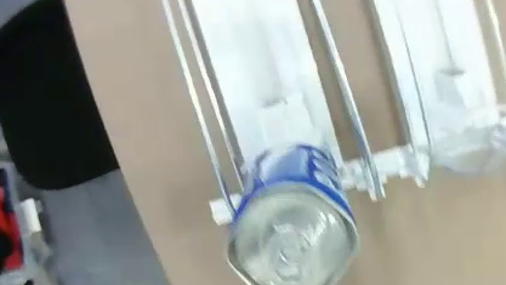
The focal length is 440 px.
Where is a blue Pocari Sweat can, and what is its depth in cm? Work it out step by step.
Position in the image: (293, 229)
Endpoints: (239, 206), (357, 242)
Span in the image = √((357 - 239)² + (242 - 206)²) = 123 px
True span ≈ 4.9 cm
Distance = focal length × true span / span in the image = 440 × 4.9 / 123 = 17.5 cm
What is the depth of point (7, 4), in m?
1.081
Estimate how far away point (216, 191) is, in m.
0.314
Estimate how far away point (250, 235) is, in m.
0.172
